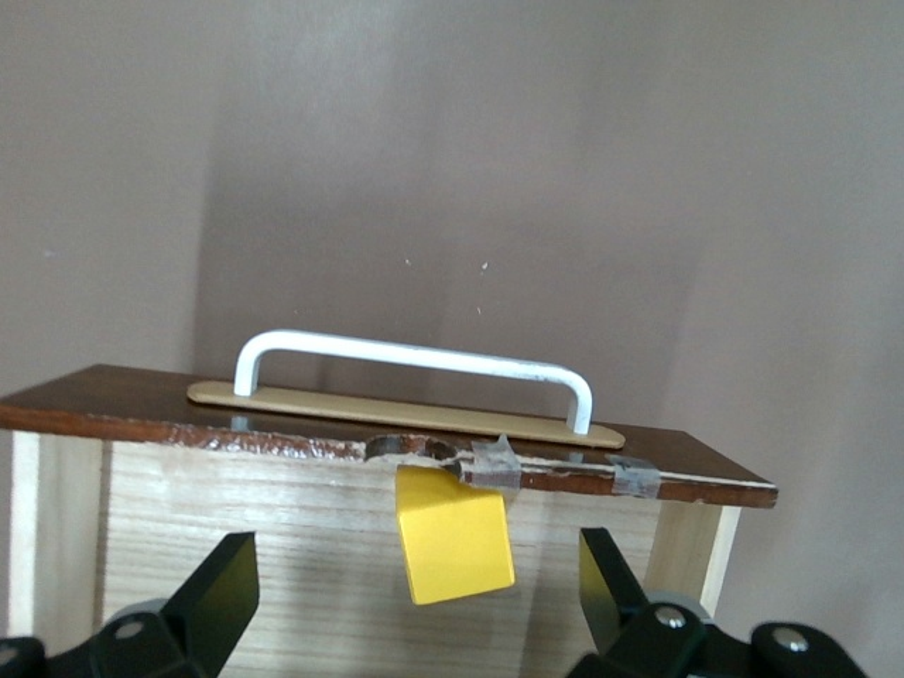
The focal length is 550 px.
If you walked around to the far side and faced the camera, would the yellow block seen at column 454, row 528 be on your left or right relative to the white handle?
Left
Quick one: tapping the white handle to move it nearer the yellow block seen at column 454, row 528. right or left side, as seen in the image?
Left
